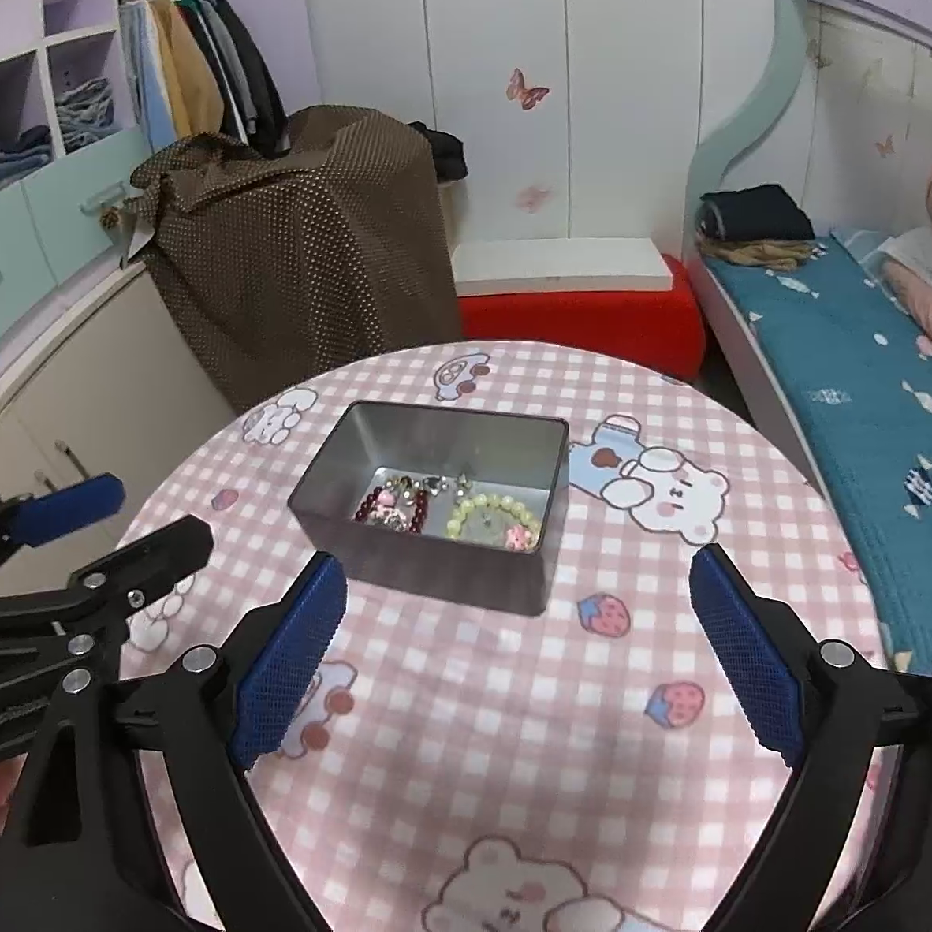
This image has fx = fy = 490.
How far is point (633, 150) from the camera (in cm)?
128.1
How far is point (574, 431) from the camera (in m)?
0.373
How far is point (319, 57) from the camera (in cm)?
107.2
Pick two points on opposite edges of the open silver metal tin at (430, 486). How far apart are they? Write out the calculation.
True span ~ 11.5 cm
Edges: (411, 594), (444, 408)
Span in pixels = sqrt((444 - 411)**2 + (594 - 408)**2) = 189 px
